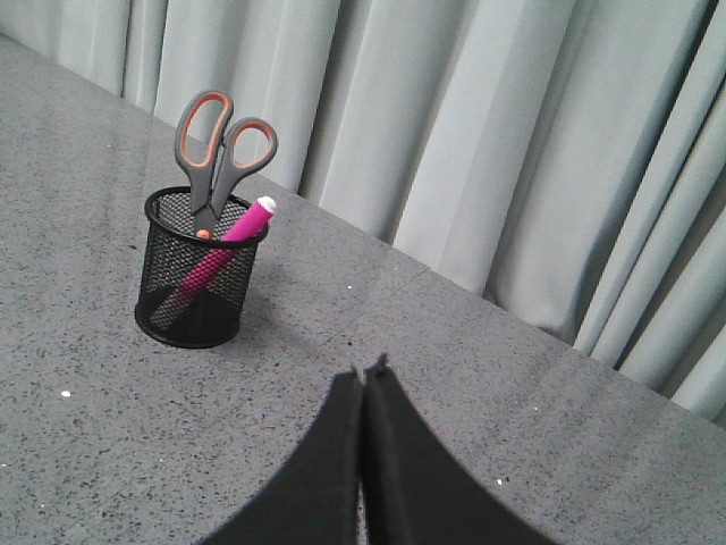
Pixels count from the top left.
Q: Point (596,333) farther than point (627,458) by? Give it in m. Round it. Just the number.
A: 0.14
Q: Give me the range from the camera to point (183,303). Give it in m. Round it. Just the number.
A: 0.41
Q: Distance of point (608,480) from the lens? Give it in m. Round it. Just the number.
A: 0.44
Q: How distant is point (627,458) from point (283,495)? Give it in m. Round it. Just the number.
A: 0.49
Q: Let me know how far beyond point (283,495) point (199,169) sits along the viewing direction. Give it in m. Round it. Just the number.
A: 0.36
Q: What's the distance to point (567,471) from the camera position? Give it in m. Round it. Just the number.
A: 0.44
